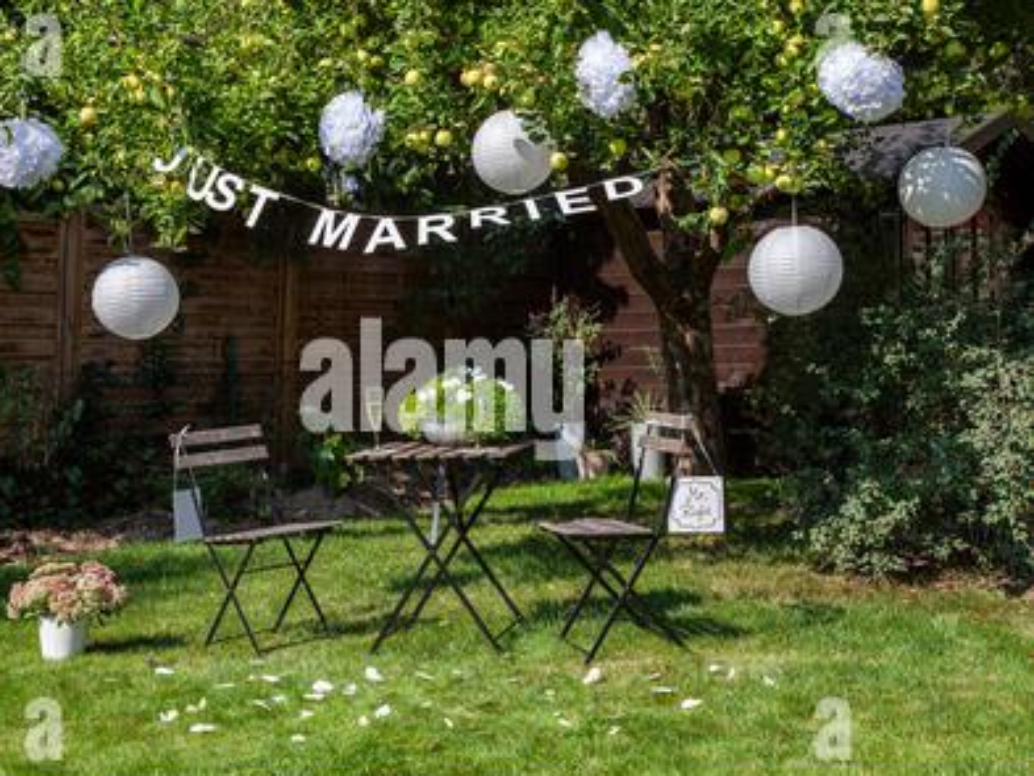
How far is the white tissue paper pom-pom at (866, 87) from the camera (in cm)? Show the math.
Edges: (816, 80), (905, 80)
Real span ≈ 31.9 cm
Span in the image = 905 - 816 = 89 px
Focal length ≈ 1450 px
Distance from the camera = focal length * real span / span in the image = 1450 * 31.9 / 89 = 519.7 cm
